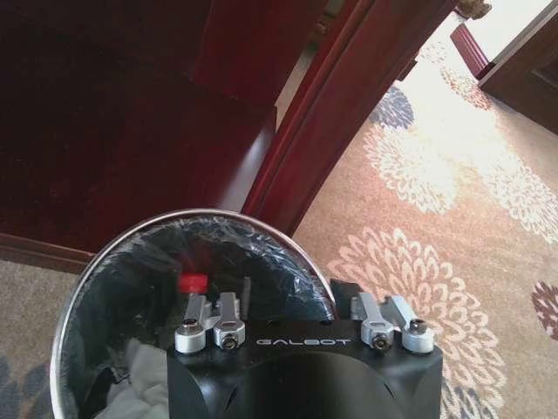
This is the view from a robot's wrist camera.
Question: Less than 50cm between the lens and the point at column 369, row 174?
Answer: no

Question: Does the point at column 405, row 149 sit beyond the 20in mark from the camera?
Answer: yes

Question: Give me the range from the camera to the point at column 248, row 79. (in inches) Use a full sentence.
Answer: From the viewpoint of this photo, the point at column 248, row 79 is 27in away.

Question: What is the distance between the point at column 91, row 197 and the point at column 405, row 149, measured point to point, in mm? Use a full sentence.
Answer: Taking depth into account, the point at column 91, row 197 and the point at column 405, row 149 are 888mm apart.

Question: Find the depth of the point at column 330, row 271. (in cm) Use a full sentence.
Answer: The distance between the lens and the point at column 330, row 271 is 67cm.

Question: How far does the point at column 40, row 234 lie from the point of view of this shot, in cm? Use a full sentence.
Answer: From the lens, the point at column 40, row 234 is about 43cm away.

